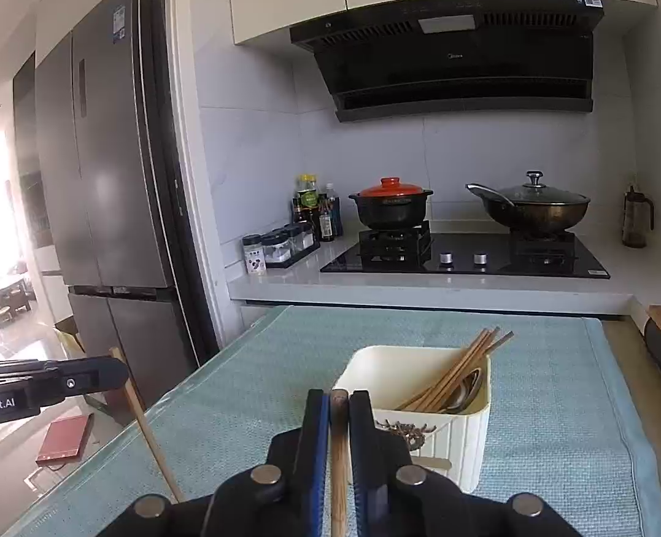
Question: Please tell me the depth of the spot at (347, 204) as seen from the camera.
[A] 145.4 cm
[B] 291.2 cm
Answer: A

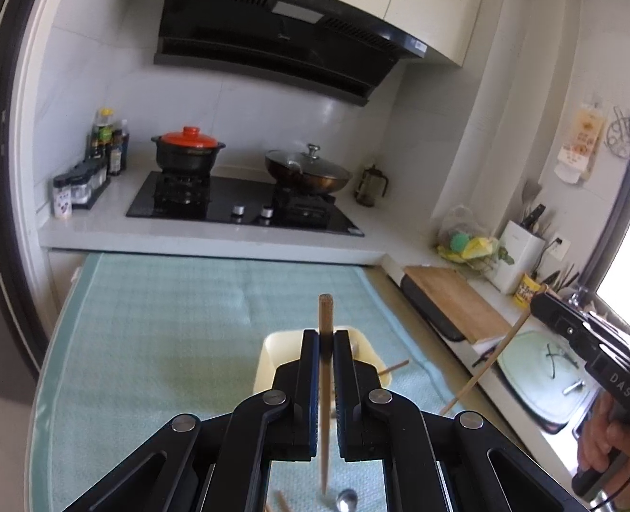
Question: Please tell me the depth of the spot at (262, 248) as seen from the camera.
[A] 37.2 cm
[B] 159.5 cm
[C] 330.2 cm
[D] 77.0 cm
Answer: D

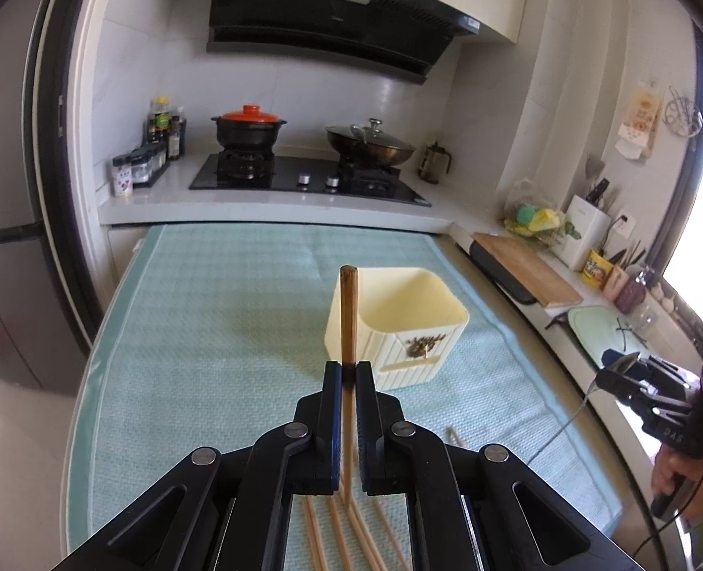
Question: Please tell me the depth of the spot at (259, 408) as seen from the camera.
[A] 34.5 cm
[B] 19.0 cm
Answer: A

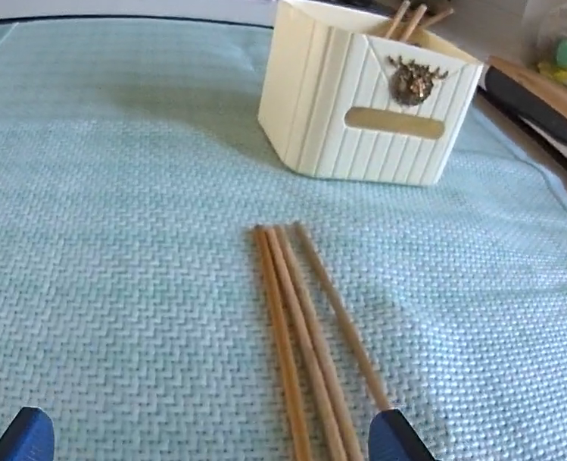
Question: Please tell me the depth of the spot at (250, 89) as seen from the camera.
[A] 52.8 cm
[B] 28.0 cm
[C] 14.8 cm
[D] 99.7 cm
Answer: A

